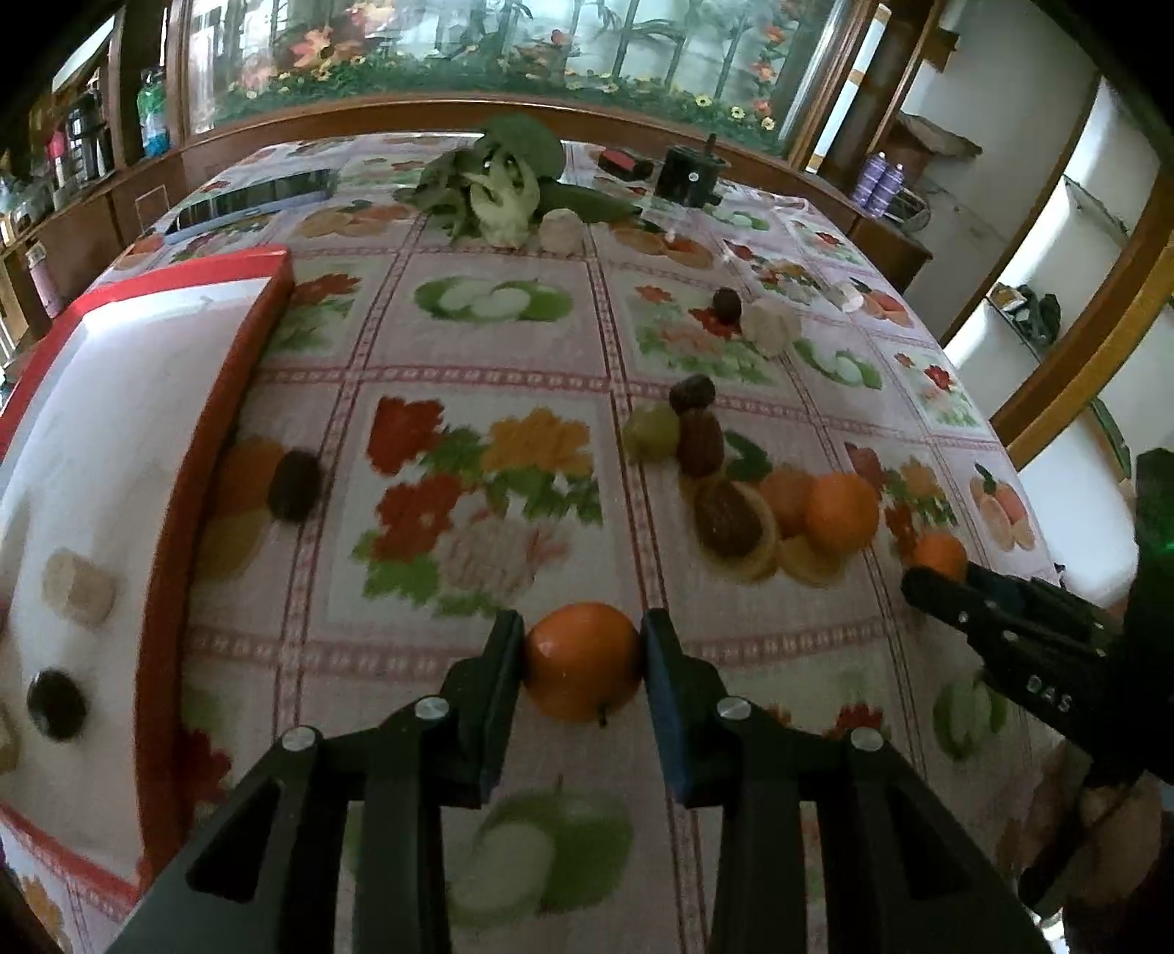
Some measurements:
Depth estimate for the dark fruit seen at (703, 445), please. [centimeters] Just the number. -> 17.6
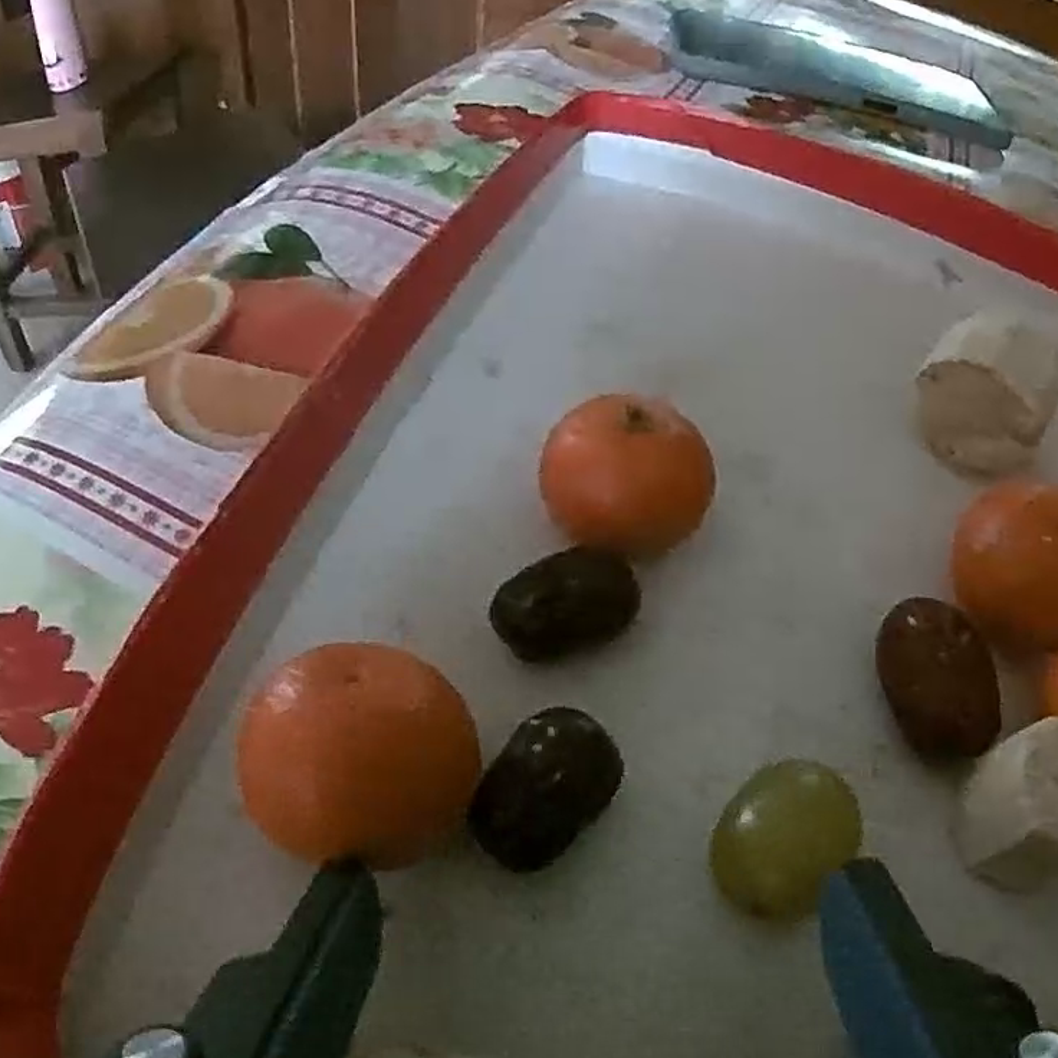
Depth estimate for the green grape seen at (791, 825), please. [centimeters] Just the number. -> 12.7
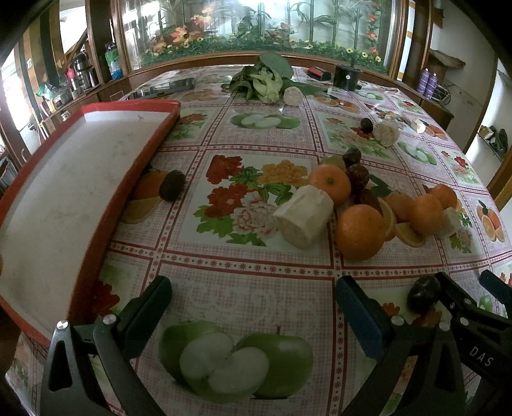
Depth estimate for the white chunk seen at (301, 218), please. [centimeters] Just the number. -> 10.8
